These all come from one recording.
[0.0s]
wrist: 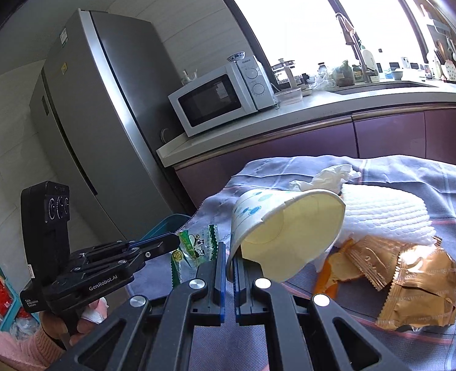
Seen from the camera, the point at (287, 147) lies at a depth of 60.7 cm.
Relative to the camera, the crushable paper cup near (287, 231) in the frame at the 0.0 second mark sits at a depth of 15.8 cm.
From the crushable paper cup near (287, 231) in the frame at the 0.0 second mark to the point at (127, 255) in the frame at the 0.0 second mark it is 14.4 cm.
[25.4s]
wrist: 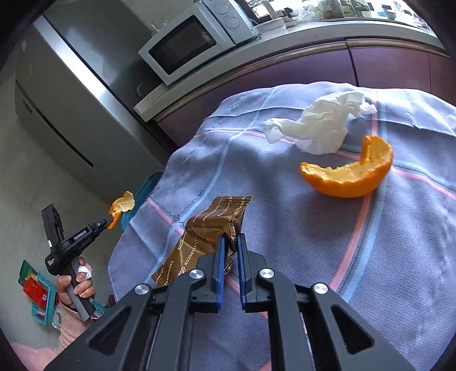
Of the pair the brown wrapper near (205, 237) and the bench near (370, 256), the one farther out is the brown wrapper.
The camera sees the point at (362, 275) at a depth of 7.9 cm.
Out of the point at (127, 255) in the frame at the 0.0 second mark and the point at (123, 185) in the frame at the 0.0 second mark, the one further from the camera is the point at (123, 185) in the frame at the 0.0 second mark.
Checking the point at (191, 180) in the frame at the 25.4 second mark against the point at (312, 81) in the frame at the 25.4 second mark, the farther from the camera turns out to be the point at (312, 81) in the frame at the 25.4 second mark.
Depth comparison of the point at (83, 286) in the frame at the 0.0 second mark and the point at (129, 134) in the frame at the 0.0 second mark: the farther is the point at (129, 134) in the frame at the 0.0 second mark.
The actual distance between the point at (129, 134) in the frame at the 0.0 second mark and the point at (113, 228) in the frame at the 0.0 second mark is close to 68.9 cm.
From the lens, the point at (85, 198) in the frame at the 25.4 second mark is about 104.8 cm away.
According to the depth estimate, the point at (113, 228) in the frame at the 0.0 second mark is 102.1 cm from the camera.
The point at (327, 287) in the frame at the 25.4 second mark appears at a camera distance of 6.4 cm.
